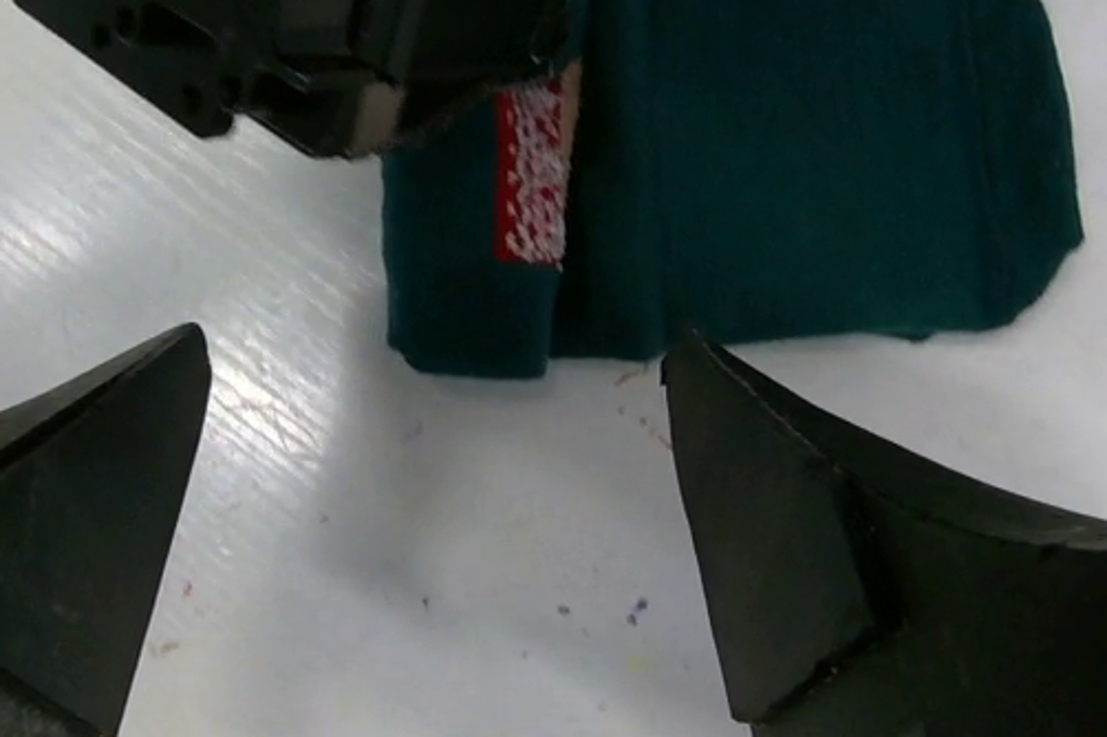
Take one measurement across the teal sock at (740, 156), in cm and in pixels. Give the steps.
True span ≈ 14.5 cm
Endpoints: (387, 193), (1067, 122)
Span in pixels = sqrt((1067 - 387)^2 + (193 - 122)^2) = 684 px
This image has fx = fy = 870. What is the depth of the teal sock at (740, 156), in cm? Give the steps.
Distance = focal length * true span / span in pixels = 870 * 14.5 / 684 = 18.4 cm
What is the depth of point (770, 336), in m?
0.189
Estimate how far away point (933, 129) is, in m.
0.189
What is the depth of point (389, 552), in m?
0.197
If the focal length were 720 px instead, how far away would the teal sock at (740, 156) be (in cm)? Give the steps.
Distance = focal length * true span / span in pixels = 720 * 14.5 / 684 = 15.3 cm
